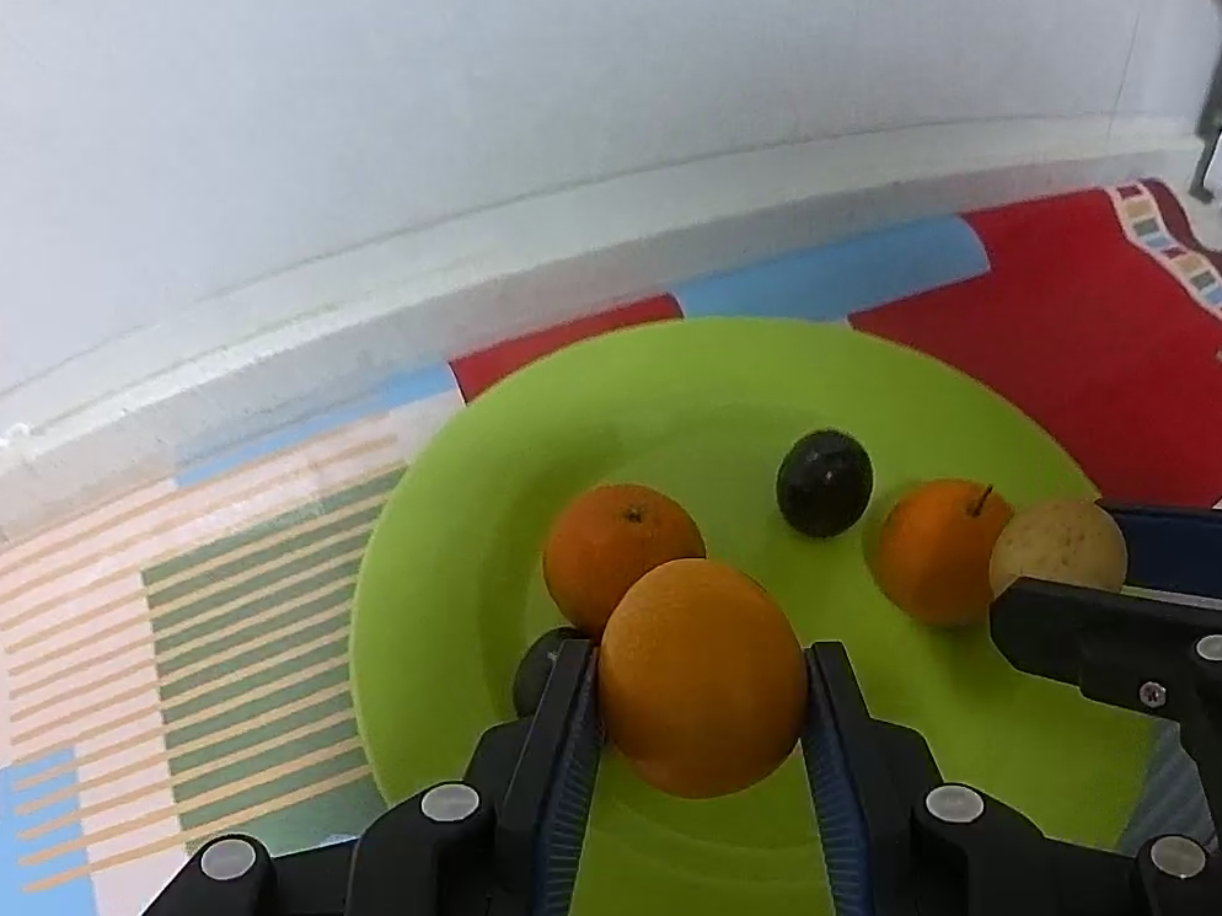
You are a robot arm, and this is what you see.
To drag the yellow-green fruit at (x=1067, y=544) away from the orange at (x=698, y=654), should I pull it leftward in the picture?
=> No.
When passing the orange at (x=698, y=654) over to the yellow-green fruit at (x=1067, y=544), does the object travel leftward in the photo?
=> No.
